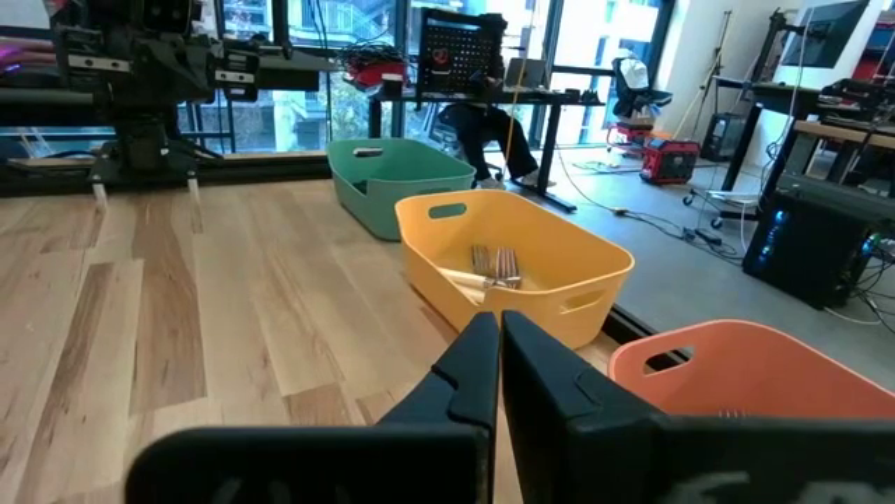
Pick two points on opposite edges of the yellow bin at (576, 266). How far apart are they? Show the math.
Physical span ≈ 18.9 cm
Edges: (405, 248), (623, 283)
Apparent span = √((623 - 405)² + (283 - 248)²) = 221 px
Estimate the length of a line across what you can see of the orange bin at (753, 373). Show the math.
Physical span ≈ 13.9 cm
Edges: (609, 365), (852, 371)
Apparent span = √((852 - 609)² + (371 - 365)²) = 243 px
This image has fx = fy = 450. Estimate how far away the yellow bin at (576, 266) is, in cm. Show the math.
Depth = focal length · physical span / apparent span = 450 · 18.9 / 221 = 38.5 cm
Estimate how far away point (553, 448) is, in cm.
6.5
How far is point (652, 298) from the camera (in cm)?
221.4
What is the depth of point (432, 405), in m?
0.062
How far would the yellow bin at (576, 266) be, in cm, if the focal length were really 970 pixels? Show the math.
Depth = focal length · physical span / apparent span = 970 · 18.9 / 221 = 83.0 cm
